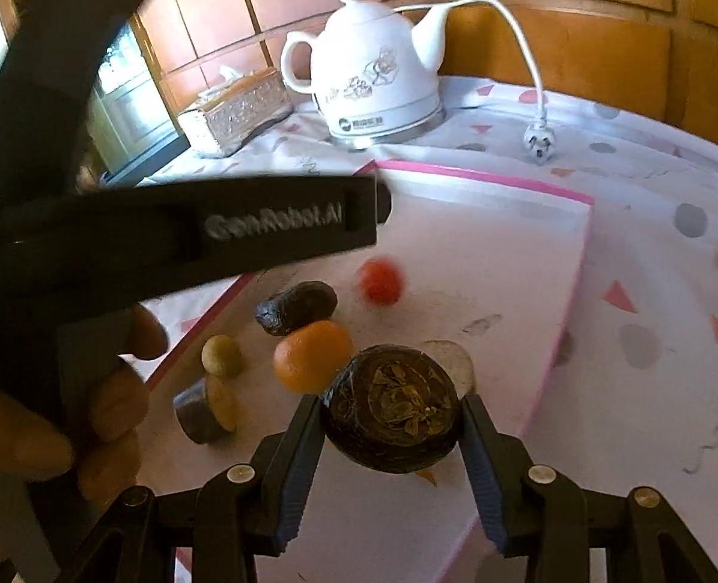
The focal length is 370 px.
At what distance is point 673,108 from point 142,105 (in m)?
4.270

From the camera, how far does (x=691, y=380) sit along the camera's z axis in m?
0.136

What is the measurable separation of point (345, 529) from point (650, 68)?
1.596ft

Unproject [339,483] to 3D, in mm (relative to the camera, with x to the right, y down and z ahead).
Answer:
(-11, 89, 155)

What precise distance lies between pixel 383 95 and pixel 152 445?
381 mm

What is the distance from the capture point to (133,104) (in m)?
2.996

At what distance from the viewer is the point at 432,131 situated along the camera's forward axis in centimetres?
40.2

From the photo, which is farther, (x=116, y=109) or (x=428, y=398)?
(x=116, y=109)

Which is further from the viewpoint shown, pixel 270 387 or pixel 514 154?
pixel 514 154

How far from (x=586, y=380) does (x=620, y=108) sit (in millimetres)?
354

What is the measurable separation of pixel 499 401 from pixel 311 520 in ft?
0.346

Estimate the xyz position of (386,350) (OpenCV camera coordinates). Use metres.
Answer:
(0.009, 0.019, 0.120)

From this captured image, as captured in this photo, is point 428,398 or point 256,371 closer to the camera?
point 428,398

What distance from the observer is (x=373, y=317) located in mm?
220

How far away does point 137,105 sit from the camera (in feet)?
9.991

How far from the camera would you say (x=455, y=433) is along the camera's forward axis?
10.3 cm

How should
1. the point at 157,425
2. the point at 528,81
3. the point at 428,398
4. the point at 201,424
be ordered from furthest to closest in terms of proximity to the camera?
the point at 528,81 > the point at 157,425 > the point at 201,424 > the point at 428,398

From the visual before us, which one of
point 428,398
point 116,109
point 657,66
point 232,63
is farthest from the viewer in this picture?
point 116,109

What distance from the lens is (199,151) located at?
57.9 cm

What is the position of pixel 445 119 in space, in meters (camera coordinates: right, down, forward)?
(0.104, -0.214, 0.415)

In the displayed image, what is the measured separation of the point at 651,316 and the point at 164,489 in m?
0.306

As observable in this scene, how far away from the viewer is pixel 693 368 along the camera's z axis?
0.140 meters

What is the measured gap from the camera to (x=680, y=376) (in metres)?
0.140
